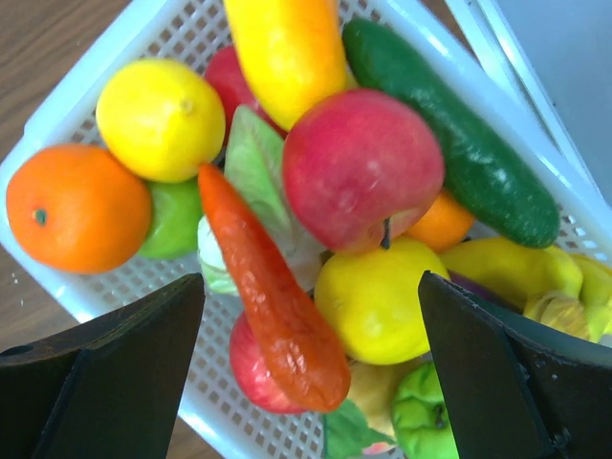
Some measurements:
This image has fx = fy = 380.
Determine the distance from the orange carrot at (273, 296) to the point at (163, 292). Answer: The Euclidean distance from the orange carrot at (273, 296) to the point at (163, 292) measures 76 mm.
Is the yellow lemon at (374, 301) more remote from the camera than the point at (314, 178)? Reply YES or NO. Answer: YES
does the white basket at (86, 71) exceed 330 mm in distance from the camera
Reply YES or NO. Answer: NO
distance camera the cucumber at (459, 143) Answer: The cucumber at (459, 143) has a depth from the camera of 195 mm.
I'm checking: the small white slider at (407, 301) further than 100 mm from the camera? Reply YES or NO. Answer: There isn't a small white slider in this view.
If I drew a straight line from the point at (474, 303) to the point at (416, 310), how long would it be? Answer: As the crow flies, the point at (474, 303) to the point at (416, 310) is 89 mm.
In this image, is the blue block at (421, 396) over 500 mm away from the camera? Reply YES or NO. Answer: The camera can't see the blue block from here.
